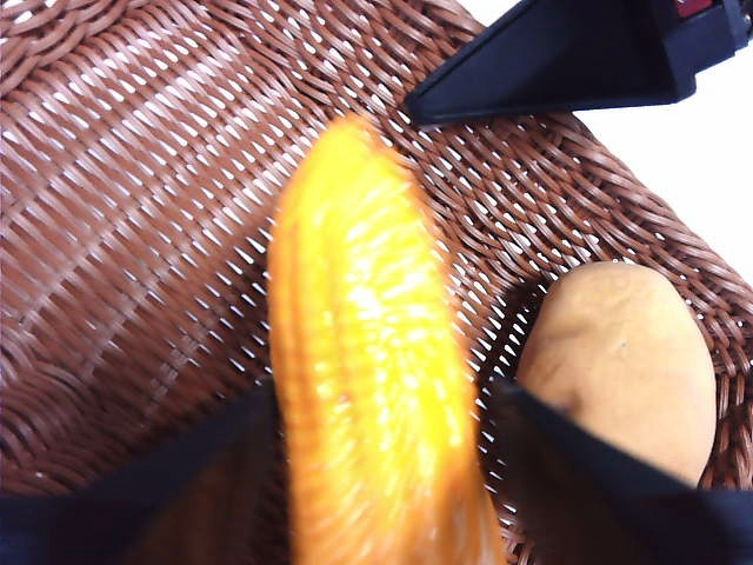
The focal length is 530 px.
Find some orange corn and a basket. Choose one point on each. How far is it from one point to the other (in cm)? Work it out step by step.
Orange corn: at (374, 385), depth ~ 11.0 cm
Basket: at (160, 118), depth ~ 18.8 cm
Gap across the image ~ 11.0 cm
Depth gap = 18.8 - 11.0 = 7.8 cm
Distance = sqrt(gap across the image**2 + depth gap**2) = sqrt(11.0**2 + 7.8**2) = 13.5 cm
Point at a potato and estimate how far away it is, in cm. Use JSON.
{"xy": [615, 353], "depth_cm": 16.6}
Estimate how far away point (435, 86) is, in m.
0.18
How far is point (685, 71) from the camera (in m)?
0.15
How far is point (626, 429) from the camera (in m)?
0.16
